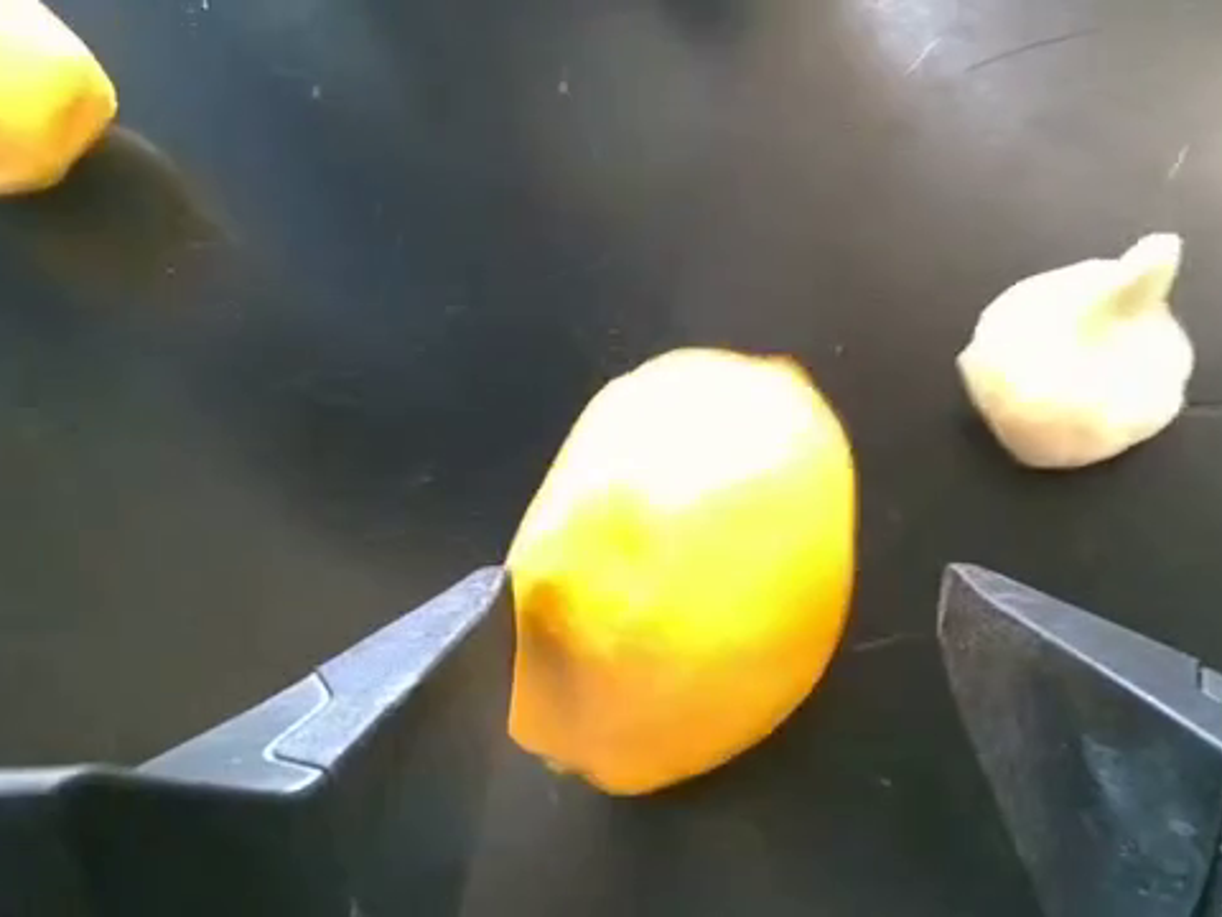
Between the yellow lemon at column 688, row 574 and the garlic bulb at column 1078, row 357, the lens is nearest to the yellow lemon.
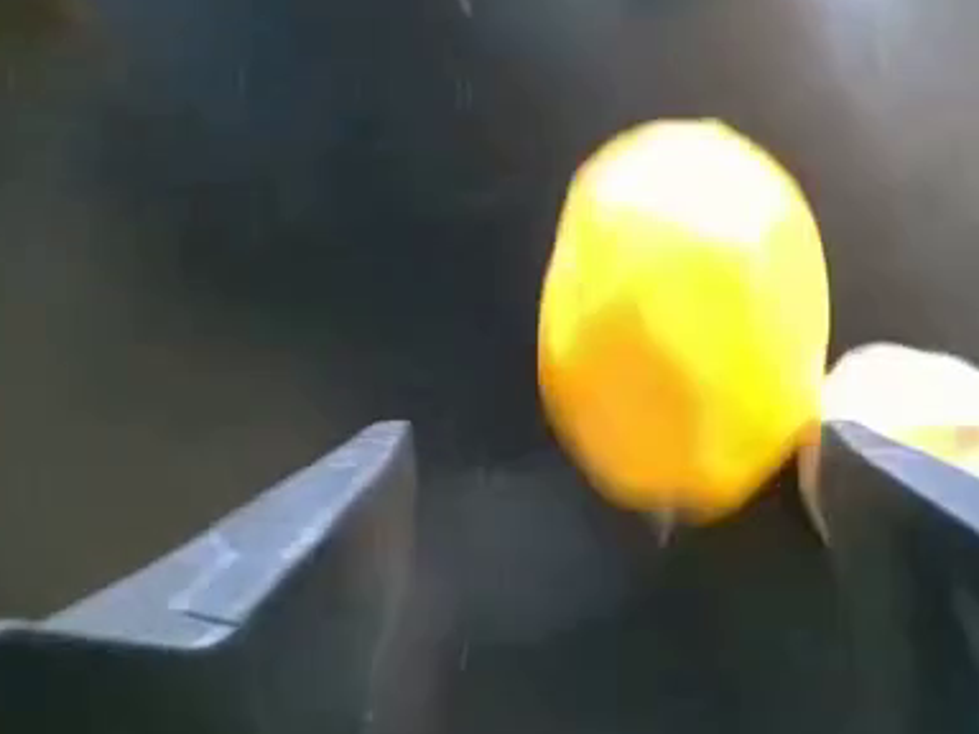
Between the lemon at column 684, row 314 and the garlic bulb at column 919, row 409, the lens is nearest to the lemon.
